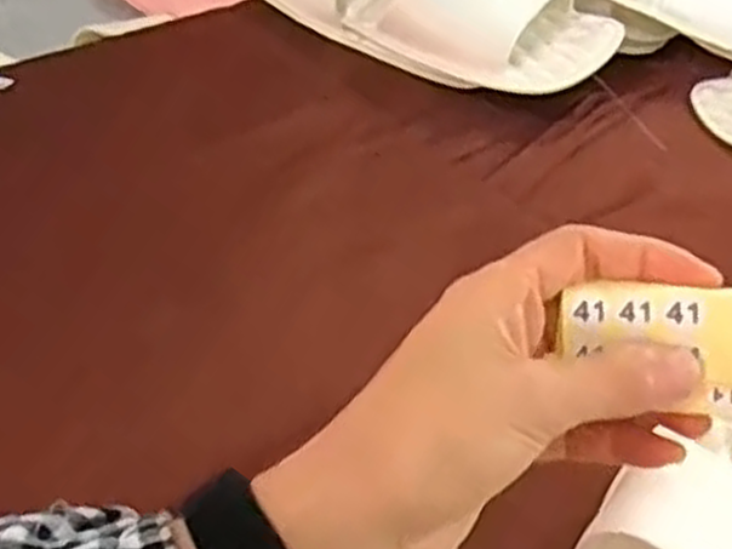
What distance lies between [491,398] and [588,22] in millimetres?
431

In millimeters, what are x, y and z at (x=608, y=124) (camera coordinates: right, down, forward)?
(156, -97, 626)

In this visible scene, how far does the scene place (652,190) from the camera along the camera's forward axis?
22.82 inches

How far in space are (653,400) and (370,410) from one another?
8.6 cm

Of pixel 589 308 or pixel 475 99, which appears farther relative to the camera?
pixel 475 99

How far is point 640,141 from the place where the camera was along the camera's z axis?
2.016 ft

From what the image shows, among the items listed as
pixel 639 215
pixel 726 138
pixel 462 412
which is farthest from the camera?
pixel 726 138

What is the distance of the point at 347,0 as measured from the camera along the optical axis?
0.658m

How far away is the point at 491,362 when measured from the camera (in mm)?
287

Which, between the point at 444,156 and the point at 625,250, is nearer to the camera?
the point at 625,250

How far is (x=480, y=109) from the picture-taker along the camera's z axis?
627 millimetres

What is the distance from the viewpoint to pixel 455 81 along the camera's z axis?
0.638 meters

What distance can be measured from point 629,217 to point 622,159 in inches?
2.26

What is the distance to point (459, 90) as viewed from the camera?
2.085ft

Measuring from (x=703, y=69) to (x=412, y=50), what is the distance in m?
0.213

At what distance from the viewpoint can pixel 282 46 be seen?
2.134 feet

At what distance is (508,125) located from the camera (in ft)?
2.020

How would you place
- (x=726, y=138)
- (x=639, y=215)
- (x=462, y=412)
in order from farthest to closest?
(x=726, y=138) > (x=639, y=215) > (x=462, y=412)

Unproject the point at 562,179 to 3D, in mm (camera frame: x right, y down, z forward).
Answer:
(116, -56, 578)

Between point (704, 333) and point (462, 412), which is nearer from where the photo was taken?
point (462, 412)

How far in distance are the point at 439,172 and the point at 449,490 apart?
1.040 ft

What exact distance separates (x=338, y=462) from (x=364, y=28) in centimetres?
44.7

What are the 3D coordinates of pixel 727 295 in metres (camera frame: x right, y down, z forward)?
(0.111, 0.006, 0.305)
